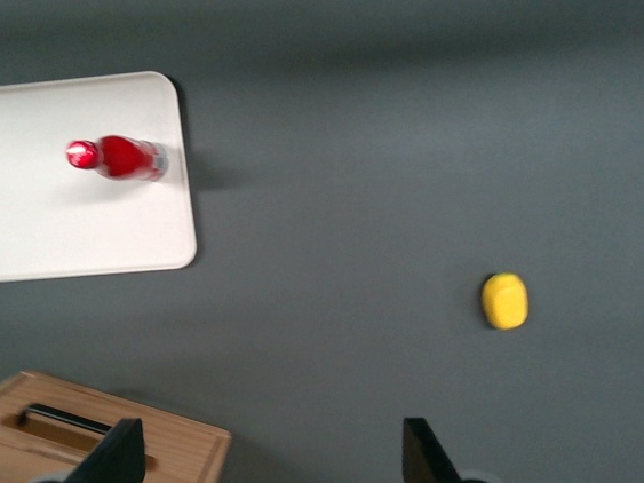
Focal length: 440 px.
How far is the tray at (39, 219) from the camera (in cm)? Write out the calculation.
Actual span ≈ 26.9 cm
Edge pixels: (48, 82), (66, 276)
Span in pixels = √((66 − 48)² + (276 − 82)²) = 195 px
Distance = focal length × actual span / span in pixels = 440 × 26.9 / 195 = 60.7 cm
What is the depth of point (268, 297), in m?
0.64
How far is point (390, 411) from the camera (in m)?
0.67
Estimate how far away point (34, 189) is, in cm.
62.4
